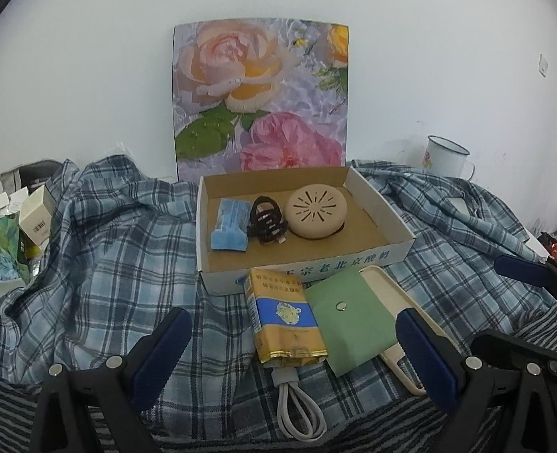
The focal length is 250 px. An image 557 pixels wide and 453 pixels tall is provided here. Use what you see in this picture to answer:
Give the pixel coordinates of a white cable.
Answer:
(297, 405)

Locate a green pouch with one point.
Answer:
[349,320]

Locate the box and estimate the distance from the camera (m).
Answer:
[379,224], 0.326 m

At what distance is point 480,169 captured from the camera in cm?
61.2

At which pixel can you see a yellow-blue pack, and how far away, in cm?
(284, 320), 18.1 cm

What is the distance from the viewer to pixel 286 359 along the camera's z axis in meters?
0.16

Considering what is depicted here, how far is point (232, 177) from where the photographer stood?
352 mm

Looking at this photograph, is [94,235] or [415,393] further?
[94,235]

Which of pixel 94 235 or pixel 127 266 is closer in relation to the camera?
pixel 127 266

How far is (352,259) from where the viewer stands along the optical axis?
0.796 feet

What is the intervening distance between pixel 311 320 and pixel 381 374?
80 mm

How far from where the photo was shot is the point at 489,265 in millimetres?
268

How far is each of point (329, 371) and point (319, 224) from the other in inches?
6.75

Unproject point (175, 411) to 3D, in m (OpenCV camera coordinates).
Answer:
(-0.084, 0.142, 0.140)

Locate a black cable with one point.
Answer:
(267,221)

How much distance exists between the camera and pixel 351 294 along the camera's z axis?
217 millimetres

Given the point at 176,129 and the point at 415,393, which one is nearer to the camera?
the point at 415,393

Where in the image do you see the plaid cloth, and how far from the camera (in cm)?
(94, 256), 25.5 cm

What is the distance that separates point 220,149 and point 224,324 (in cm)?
28.2

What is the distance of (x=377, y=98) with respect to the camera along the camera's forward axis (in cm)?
44.3

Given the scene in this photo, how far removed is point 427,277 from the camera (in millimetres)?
257

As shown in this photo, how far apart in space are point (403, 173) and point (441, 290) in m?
0.25

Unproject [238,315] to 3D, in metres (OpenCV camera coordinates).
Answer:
(-0.039, 0.083, 0.221)
